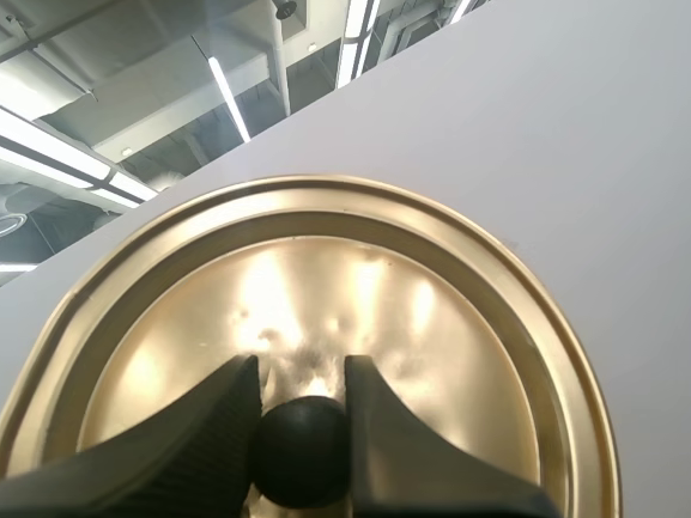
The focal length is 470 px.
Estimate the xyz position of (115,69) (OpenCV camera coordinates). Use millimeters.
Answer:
(-782, -645, 1583)

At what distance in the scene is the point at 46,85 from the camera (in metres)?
1.48

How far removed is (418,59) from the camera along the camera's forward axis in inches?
12.74

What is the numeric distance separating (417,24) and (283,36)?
2.190ft

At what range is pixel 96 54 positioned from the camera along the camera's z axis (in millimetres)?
1483

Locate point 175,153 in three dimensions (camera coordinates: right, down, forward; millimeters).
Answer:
(-806, -500, 2215)

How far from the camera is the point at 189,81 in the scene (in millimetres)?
1839

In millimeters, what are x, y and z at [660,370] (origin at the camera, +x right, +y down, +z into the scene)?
(161, 57, 233)

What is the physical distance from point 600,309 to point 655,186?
92 mm

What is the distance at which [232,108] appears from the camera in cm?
201.6

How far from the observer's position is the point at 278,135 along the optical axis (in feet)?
0.98

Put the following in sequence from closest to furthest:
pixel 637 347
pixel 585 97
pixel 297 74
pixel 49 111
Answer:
pixel 637 347 < pixel 585 97 < pixel 49 111 < pixel 297 74

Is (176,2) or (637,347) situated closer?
(637,347)

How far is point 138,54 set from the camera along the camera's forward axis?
1.57 metres

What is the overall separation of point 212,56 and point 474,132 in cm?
169.8

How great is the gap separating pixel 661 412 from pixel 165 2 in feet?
5.46

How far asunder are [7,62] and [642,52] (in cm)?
162.3

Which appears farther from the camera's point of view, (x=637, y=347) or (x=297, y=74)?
(x=297, y=74)

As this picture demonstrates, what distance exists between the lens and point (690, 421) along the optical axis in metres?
0.22

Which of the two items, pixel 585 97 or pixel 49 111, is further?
pixel 49 111

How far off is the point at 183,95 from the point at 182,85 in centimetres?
6.1

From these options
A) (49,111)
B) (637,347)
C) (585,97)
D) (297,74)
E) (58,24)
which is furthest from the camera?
(297,74)

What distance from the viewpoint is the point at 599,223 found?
0.27 meters
